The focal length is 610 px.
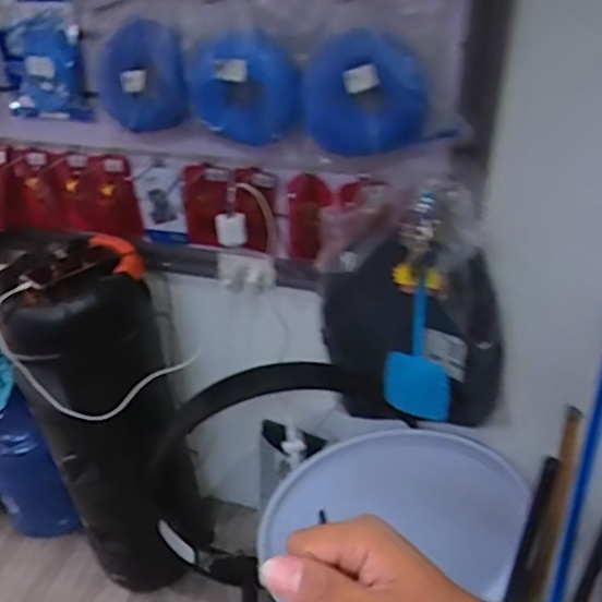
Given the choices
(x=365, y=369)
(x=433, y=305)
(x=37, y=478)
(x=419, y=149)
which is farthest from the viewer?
(x=37, y=478)

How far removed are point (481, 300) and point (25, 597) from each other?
1.32m

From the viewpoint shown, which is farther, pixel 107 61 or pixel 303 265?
pixel 303 265

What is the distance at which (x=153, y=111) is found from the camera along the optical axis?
3.121ft

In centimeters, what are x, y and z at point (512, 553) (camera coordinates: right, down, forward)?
(48.0, 57.5, 137.9)

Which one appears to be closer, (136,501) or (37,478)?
(136,501)

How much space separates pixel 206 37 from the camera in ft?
2.78

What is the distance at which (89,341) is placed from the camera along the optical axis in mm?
1050

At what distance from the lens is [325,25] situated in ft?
2.69

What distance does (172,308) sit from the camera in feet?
4.09

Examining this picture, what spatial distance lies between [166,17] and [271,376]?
26.77 inches

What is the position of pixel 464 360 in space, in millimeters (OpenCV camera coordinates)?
(299, 109, 1112)

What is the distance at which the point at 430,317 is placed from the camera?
106.9 cm

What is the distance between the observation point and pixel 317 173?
1018mm

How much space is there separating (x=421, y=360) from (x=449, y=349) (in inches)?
2.90

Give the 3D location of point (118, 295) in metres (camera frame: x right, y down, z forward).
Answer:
(-0.318, -0.010, 1.056)

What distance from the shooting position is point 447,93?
82.6 cm

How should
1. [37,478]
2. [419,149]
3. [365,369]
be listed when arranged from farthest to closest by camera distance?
[37,478], [365,369], [419,149]

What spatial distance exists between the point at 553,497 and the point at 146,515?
2.844ft

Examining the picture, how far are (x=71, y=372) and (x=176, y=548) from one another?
50.3 cm

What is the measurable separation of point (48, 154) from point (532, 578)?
1.40 m

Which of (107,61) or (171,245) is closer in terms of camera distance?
(107,61)

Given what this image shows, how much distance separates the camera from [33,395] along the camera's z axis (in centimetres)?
110.5
